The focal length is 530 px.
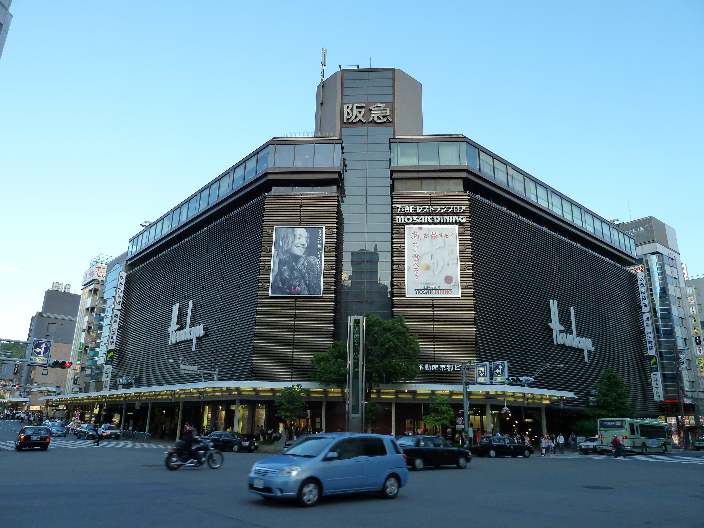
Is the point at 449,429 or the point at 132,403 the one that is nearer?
the point at 449,429

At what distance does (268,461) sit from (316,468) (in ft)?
3.88

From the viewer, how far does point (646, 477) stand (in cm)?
2131

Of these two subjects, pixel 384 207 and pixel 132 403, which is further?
pixel 132 403

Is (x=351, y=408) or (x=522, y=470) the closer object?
(x=522, y=470)

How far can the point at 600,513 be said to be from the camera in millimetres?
11758

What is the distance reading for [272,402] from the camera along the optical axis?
156 ft

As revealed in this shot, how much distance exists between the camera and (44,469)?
1872 cm

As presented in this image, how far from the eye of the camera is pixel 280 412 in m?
41.4

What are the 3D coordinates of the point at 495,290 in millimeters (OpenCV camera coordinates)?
(13745, 2530, 50219)

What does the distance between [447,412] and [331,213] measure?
69.5 feet

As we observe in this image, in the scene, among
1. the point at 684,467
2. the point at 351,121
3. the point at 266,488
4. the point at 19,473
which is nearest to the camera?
the point at 266,488

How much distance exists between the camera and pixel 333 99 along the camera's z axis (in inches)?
2307

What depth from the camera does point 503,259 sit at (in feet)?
172

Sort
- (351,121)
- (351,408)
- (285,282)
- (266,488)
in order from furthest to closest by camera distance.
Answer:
(351,121), (285,282), (351,408), (266,488)

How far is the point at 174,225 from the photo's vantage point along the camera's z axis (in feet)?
220

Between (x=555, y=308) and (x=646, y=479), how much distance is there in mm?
37924

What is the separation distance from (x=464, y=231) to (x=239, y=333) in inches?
913

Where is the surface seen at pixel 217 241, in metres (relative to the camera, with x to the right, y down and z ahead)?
(-14.82, -2.50, 57.75)

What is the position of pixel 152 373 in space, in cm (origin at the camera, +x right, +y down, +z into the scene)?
(-2349, 1292, 6178)

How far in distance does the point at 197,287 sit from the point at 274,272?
13.9 metres

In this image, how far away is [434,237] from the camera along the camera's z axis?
160 ft

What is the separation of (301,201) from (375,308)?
494 inches
